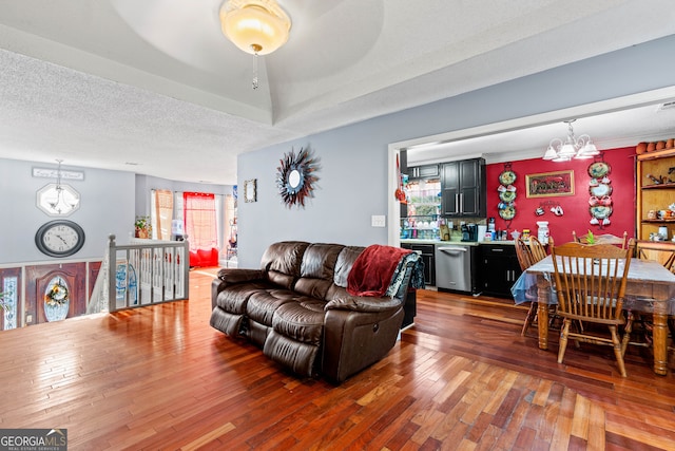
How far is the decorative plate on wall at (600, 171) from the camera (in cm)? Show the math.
Opposite edges: (587, 170), (610, 170)
Physical size ≈ 34.8 cm
Size in pixels = 610 - 587 = 23 px
Focal length ≈ 310 px
Distance from the camera = focal length × physical size / size in pixels = 310 × 34.8 / 23 = 469.0 cm
